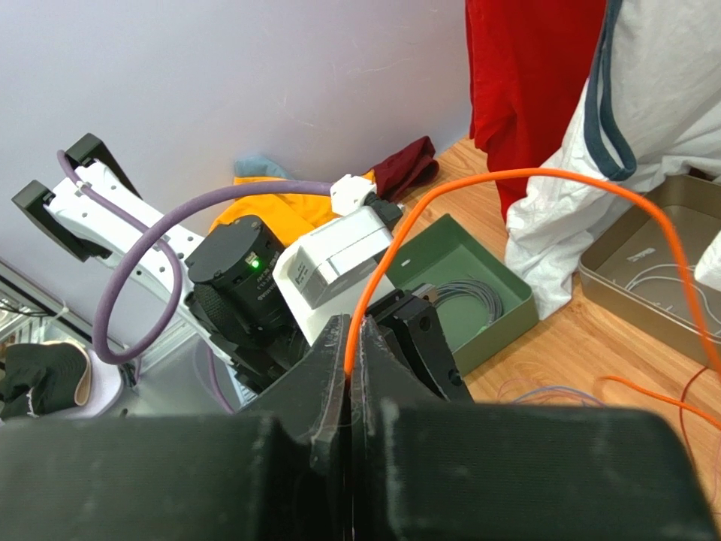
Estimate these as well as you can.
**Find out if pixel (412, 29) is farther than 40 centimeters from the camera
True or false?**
True

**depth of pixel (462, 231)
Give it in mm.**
It's 714 millimeters away.

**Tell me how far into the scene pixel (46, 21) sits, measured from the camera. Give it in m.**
Pixel (46, 21) sits about 0.606 meters away.

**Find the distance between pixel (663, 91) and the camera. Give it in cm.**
Pixel (663, 91) sits about 47.3 centimeters away.

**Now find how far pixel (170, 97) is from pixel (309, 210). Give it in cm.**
Straight line: 26.6 centimeters.

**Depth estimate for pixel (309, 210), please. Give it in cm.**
74.8 centimeters from the camera.

